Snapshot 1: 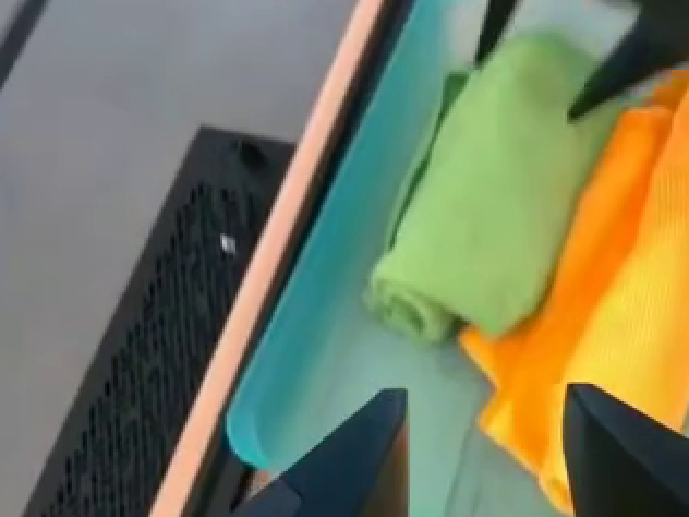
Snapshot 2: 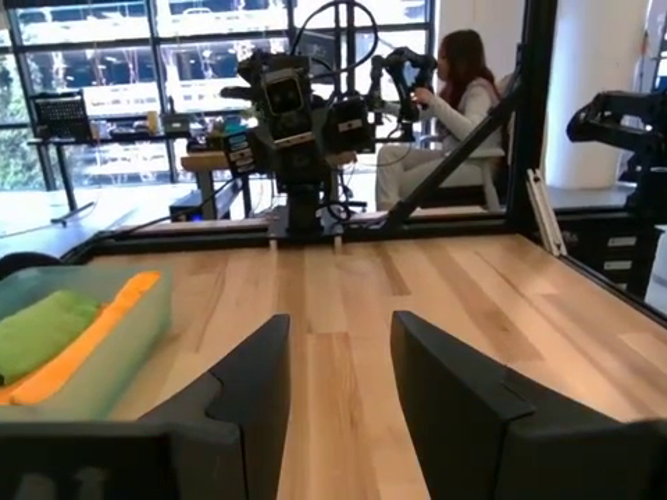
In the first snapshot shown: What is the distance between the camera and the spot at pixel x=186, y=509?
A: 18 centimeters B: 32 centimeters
B
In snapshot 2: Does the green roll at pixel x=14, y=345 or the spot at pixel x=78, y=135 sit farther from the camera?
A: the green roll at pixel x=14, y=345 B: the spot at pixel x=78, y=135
B
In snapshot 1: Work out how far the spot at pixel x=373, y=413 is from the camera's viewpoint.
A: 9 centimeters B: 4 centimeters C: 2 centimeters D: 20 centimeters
A
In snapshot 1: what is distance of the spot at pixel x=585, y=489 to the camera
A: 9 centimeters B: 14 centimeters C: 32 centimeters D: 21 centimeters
A
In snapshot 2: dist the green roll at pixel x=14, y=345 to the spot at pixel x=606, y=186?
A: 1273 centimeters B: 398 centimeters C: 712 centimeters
B
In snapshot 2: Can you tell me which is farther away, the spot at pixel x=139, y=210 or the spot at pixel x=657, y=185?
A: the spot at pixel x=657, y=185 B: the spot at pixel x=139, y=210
B
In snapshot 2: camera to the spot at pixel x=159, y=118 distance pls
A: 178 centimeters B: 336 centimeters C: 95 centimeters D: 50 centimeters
B
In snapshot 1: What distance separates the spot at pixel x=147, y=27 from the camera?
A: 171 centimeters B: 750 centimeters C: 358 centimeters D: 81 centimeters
A
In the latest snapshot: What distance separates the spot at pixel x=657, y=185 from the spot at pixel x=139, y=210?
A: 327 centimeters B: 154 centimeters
A
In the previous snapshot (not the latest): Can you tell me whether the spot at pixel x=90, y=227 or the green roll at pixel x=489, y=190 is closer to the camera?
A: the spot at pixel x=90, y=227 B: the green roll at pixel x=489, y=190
B
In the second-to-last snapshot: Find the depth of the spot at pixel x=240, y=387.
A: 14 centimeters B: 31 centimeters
B
